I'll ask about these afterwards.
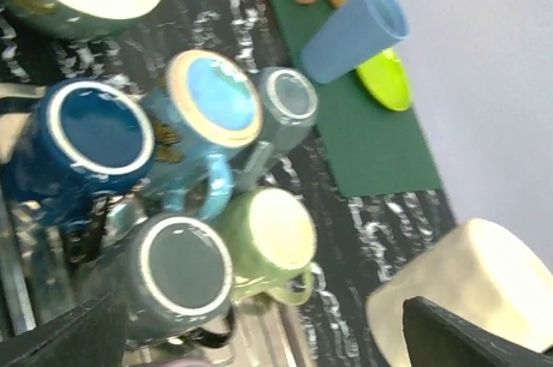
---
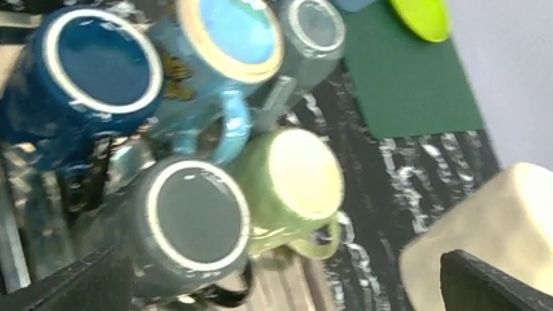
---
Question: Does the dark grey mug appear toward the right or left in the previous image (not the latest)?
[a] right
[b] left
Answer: b

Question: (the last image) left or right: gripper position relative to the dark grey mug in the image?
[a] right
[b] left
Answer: a

